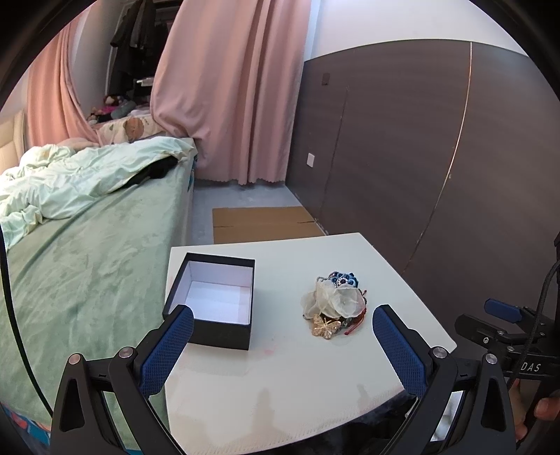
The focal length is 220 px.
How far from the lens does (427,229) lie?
0.65 metres

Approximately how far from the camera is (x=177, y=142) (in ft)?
2.55

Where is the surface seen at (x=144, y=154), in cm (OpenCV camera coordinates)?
(-52.6, -33.9, 65.1)

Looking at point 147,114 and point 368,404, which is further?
point 147,114

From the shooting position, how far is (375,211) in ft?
3.00

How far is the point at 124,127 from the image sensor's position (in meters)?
1.19

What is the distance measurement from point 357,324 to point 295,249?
201 millimetres

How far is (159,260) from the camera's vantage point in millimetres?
362

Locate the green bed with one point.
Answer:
(88, 266)

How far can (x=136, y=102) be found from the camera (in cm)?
164.5

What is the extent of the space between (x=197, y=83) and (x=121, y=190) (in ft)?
3.64

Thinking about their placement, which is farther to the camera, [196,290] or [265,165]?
[265,165]

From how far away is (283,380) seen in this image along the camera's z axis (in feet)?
0.73

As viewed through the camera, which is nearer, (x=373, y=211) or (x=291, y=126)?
(x=373, y=211)

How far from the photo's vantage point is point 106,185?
51.9cm

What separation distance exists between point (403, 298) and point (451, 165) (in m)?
0.52

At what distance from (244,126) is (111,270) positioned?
4.788ft

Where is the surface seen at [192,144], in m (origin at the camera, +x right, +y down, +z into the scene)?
(-0.608, -0.673, 1.262)
